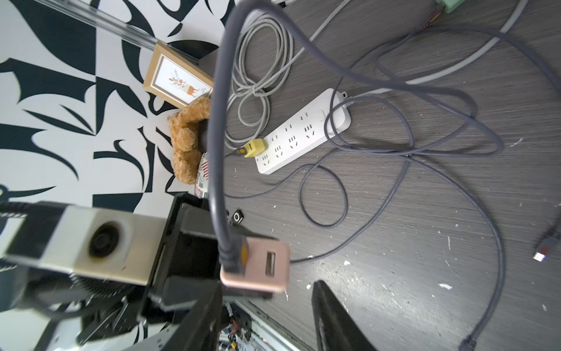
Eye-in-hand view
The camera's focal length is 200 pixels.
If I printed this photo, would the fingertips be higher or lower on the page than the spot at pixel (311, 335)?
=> Higher.
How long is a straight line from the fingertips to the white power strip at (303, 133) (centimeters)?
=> 33.5cm.
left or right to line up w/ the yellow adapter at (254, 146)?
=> Left.
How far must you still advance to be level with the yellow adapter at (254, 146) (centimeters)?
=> 34.0cm.
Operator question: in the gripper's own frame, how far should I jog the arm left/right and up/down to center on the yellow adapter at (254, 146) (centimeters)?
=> Left by 3.6cm, down by 4.6cm.
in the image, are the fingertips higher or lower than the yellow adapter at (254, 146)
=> Lower.
